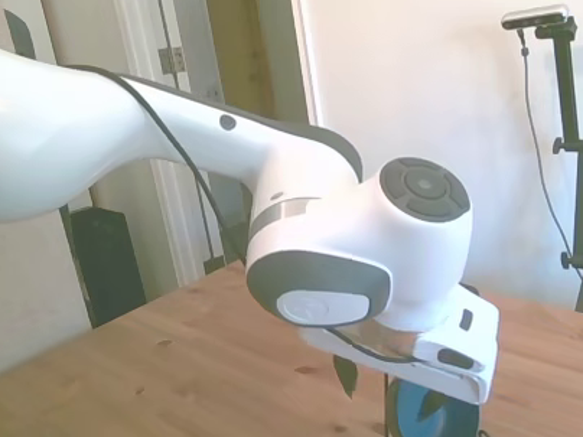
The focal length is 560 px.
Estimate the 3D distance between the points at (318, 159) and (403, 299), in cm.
13.5
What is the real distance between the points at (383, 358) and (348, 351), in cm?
3.7
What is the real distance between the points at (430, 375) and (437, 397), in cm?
4.9
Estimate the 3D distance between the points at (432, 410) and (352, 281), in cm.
26.8
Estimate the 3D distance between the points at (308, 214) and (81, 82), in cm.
18.0
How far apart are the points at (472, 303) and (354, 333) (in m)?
0.120
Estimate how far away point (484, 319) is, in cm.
50.8
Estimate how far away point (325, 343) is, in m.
0.578
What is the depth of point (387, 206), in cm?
39.8
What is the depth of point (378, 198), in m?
0.404
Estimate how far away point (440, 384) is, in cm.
54.8
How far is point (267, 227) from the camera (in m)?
0.429
